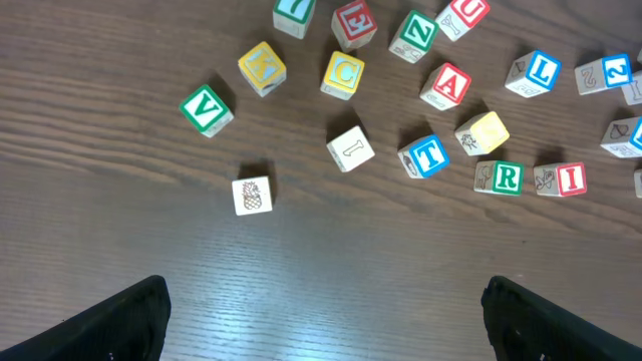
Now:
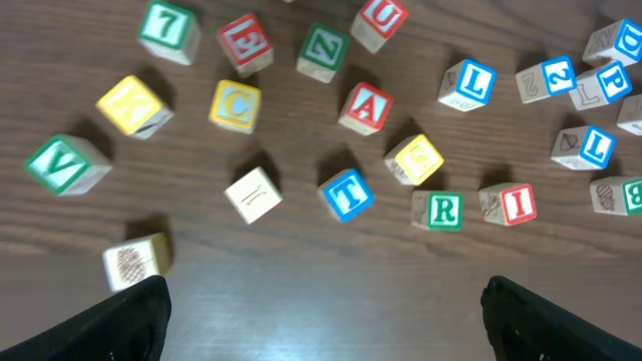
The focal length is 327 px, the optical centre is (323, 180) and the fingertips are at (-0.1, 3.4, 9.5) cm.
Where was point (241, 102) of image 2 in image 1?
[349, 71]
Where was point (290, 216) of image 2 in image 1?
[373, 172]
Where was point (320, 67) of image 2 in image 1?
[413, 48]
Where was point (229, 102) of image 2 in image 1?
[339, 70]
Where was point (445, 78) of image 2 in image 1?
[513, 67]
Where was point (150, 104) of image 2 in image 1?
[277, 66]
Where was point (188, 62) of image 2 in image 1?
[301, 36]
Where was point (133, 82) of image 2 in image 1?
[266, 47]
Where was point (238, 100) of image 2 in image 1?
[347, 69]
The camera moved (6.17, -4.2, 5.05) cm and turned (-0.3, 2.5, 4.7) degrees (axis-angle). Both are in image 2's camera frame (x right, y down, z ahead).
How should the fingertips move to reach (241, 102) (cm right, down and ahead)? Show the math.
In image 1: (349, 71)
Lens distortion: small
Without the rotation = (349, 71) rotated by (0.3, -2.5, -4.7) degrees = (326, 68)
Shift in x = 326 − 241 = 85 px
Pixels from centre = 326 − 323 = 3 px
Depth = (focal length × move right − pixels from centre × move ahead) ÷ shift = (327 × 6.17 − 3 × 5.05) ÷ 85 = (2017.59 − 15.15) ÷ 85 = 2002.44 ÷ 85 = 23.6 cm
Right of the camera = (x − centre x) × depth ÷ focal length = (241 − 323) × 23.6 ÷ 327 = -5.9 cm
Down from the camera = (y − centre y) × depth ÷ focal length = (102 − 180) × 23.6 ÷ 327 = -5.6 cm
Offset = (right, down, depth) − fingertips = (-5.9, -5.6, 23.6) − (-0.1, 3.4, 9.5) = (-5.8, -9.0, 14.1) cm
Between the fingers? no
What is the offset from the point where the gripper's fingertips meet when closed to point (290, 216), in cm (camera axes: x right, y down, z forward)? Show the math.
In image 1: (373, 172)
Lens distortion: small
Without the rotation = (373, 172) rotated by (0.3, -2.5, -4.7) degrees = (358, 167)
Shift in x = 358 − 290 = 68 px
Pixels from centre = 358 − 323 = 35 px
Depth = (focal length × move right − pixels from centre × move ahead) ÷ shift = (327 × 6.17 − 35 × 5.05) ÷ 68 = (2017.59 − 176.75) ÷ 68 = 1840.84 ÷ 68 = 27.1 cm
Right of the camera = (x − centre x) × depth ÷ focal length = (290 − 323) × 27.1 ÷ 327 = -2.7 cm
Down from the camera = (y − centre y) × depth ÷ focal length = (216 − 180) × 27.1 ÷ 327 = 3.0 cm
Offset = (right, down, depth) − fingertips = (-2.7, 3.0, 27.1) − (-0.1, 3.4, 9.5) = (-2.6, -0.4, 17.6) cm
Between the fingers? no
